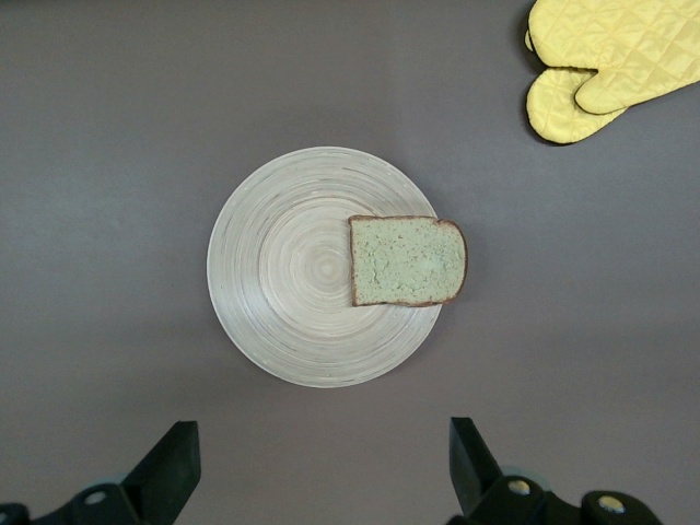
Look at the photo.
Now find how far pixel (474, 58) is from pixel (265, 251).
A: 0.17 meters
B: 0.37 meters
C: 0.08 meters
D: 0.81 meters
B
Nearer to camera: pixel (293, 264), or pixel (504, 491)?
A: pixel (504, 491)
B: pixel (293, 264)
A
Looking at this photo, what's the depth of pixel (265, 251)?
A: 0.56 meters
B: 2.11 meters
C: 0.29 meters
D: 1.08 meters
A
Say the depth of pixel (406, 317).
A: 1.71 meters
B: 0.97 meters
C: 0.54 meters
D: 0.31 meters
C
How far apart are pixel (504, 491) and pixel (655, 121) in real space, point to point?
A: 0.63 meters
B: 0.34 meters
A
Depth of pixel (474, 58) from the viewer?
A: 0.55 meters
B: 1.15 meters
A
